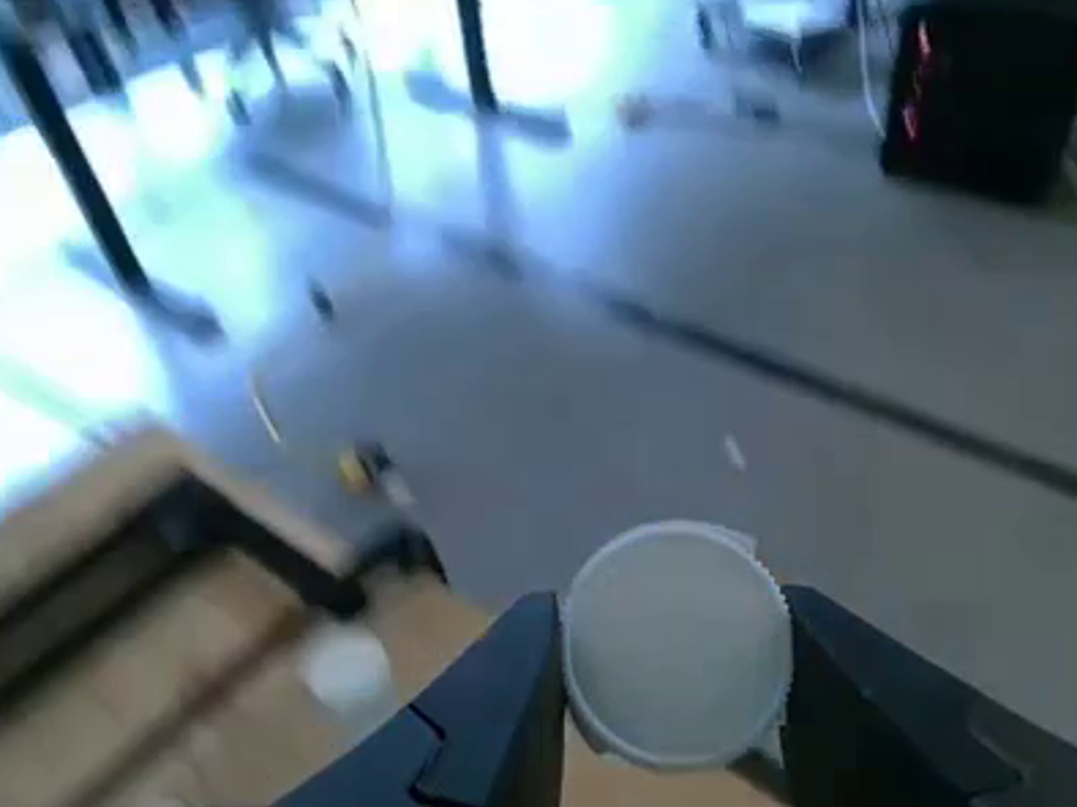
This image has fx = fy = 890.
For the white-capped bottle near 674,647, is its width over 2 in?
No.
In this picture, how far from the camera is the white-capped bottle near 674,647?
Roughly 9.0 cm from the viewpoint.
